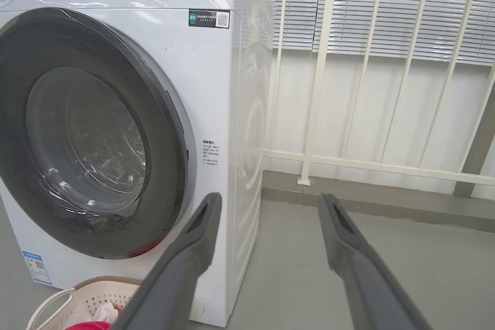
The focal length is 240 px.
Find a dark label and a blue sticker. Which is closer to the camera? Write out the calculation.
Dark label: pixel (208, 18), depth ~ 37.4 cm
Blue sticker: pixel (33, 259), depth ~ 66.6 cm
Depths: 37.4 < 66.6
Closer to the camera: dark label
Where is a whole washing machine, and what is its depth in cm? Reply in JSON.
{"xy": [117, 67], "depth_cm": 38.7}
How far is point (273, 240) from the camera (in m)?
1.011
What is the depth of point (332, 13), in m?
1.123
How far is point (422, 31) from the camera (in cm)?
110.3
